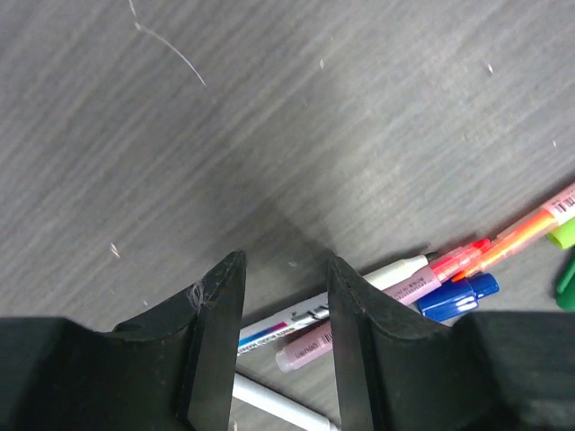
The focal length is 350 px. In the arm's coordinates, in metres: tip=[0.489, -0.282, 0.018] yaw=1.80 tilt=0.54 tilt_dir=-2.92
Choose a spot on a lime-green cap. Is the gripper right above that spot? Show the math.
Lime-green cap: pixel (561, 235)
Going straight down, the gripper lands at: (282, 256)
Offset right in the picture ≈ 0.110 m
Offset up in the picture ≈ 0.014 m
Picture right, in the arm's axes = (cos(yaw), sin(yaw)) = (cos(1.80), sin(1.80)) = (-0.227, 0.974)
Picture up, in the arm's axes = (-sin(yaw), cos(yaw)) = (-0.974, -0.227)
Move = offset right * picture right + offset up * picture up = 0.110 * (-0.227, 0.974) + 0.014 * (-0.974, -0.227) = (-0.039, 0.104) m
Target = tip + move = (0.489, -0.282) + (-0.039, 0.104) = (0.450, -0.178) m
Length of the move = sqrt((-0.039)^2 + 0.104^2) = 0.111 m
Lined up (within 0.02 m)? 0.111 >= 0.02, so no
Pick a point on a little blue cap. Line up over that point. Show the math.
Little blue cap: pixel (452, 300)
Going straight down, the gripper lands at: (282, 256)
Offset right in the picture ≈ 0.071 m
Offset up in the picture ≈ -0.014 m
Picture right, in the arm's axes = (cos(yaw), sin(yaw)) = (cos(1.80), sin(1.80)) = (-0.227, 0.974)
Picture up, in the arm's axes = (-sin(yaw), cos(yaw)) = (-0.974, -0.227)
Move = offset right * picture right + offset up * picture up = 0.071 * (-0.227, 0.974) + (-0.014) * (-0.974, -0.227) = (-0.002, 0.072) m
Target = tip + move = (0.489, -0.282) + (-0.002, 0.072) = (0.487, -0.210) m
Length of the move = sqrt((-0.002)^2 + 0.072^2) = 0.072 m
Lined up before the move (within 0.02 m)? 0.072 >= 0.02, so no
